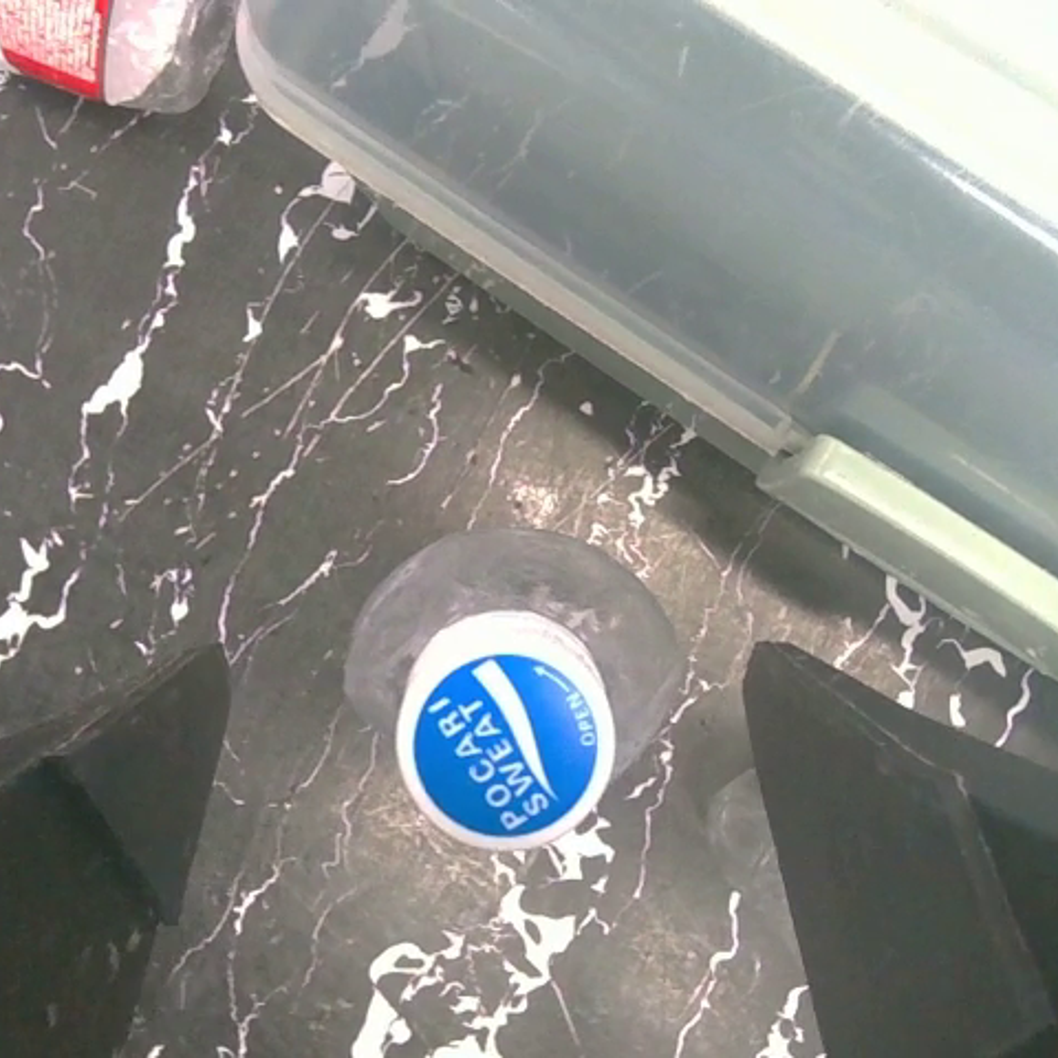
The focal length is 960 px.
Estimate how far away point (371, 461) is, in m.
0.342
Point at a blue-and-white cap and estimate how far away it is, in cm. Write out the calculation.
Location: (505, 715)
Edges: (504, 611), (504, 849)
Apparent span = 849 − 611 = 238 px
Physical span ≈ 3.1 cm
Depth = focal length × physical span / apparent span = 960 × 3.1 / 238 = 12.5 cm
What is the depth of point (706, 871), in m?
0.334
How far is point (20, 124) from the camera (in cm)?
35.1
